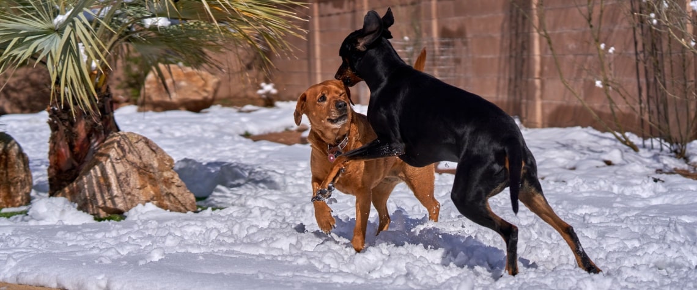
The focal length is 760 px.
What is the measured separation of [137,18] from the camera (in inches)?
255

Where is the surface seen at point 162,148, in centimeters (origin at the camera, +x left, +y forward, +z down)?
(254, 1038, 4)

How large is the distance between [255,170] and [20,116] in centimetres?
687

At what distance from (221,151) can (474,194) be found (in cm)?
671

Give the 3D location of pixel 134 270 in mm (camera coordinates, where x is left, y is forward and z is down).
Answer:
(1192, 4234, 699)

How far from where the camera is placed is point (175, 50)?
7.00 metres

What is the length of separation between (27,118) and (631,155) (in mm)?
9936

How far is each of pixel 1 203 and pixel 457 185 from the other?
456cm

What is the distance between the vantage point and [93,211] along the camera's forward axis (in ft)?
20.9

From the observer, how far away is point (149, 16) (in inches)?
255

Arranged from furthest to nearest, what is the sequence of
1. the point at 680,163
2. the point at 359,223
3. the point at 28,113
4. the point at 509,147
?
the point at 28,113 > the point at 680,163 > the point at 359,223 > the point at 509,147

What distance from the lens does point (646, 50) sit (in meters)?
8.49

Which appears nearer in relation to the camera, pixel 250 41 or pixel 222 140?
pixel 250 41

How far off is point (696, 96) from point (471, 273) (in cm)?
465

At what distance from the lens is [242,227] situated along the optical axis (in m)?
5.39

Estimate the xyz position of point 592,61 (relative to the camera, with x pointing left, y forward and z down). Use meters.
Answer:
(-3.01, 9.37, -1.03)

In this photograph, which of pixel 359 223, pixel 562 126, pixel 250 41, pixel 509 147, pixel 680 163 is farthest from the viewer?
pixel 562 126

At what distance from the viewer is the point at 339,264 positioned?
14.6 ft

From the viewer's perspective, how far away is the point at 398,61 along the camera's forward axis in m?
4.58

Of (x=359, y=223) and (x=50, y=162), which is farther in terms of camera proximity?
(x=50, y=162)

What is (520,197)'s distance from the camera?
4016 mm

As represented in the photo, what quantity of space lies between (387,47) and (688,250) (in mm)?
2177

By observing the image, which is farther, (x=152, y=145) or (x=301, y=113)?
(x=152, y=145)
